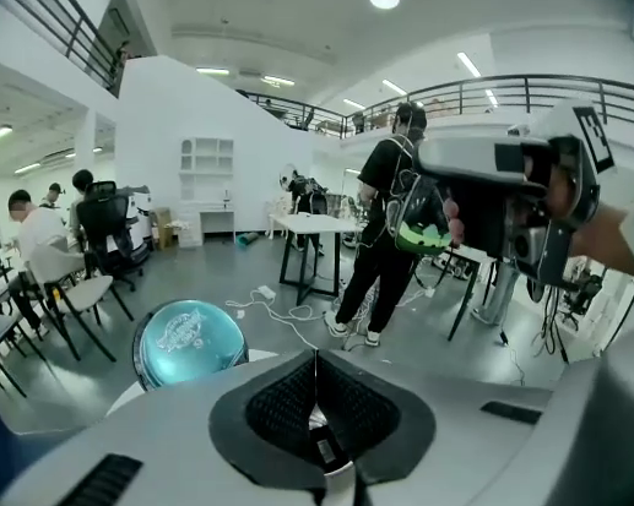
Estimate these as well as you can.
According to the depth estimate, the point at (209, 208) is 3.3 meters from the camera.
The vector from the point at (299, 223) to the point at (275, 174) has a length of 3.1 meters.
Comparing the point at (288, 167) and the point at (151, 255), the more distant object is the point at (288, 167).
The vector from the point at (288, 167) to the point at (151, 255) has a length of 3.5 meters.
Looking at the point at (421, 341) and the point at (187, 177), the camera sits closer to the point at (421, 341).
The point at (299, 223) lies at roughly 1.7 meters from the camera.
